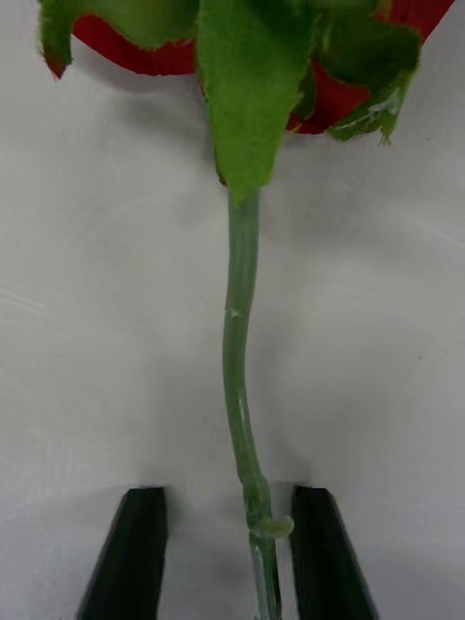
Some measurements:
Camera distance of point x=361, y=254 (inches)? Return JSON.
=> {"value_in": 3.7}
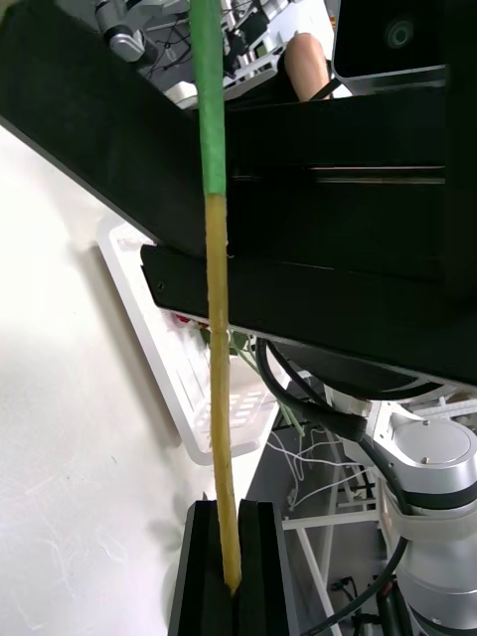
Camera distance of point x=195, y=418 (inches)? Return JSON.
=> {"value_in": 24.1}
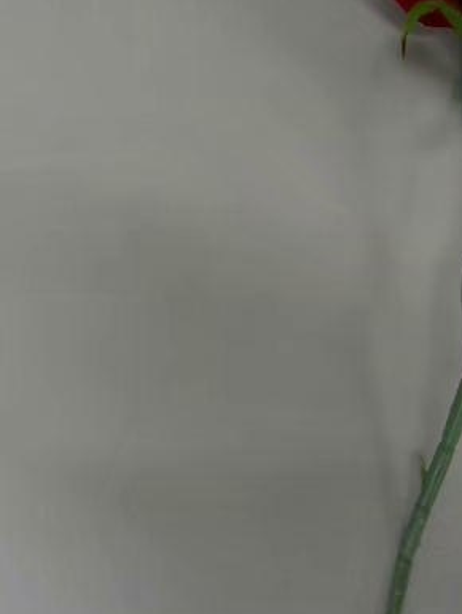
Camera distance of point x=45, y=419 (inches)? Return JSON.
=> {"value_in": 7.9}
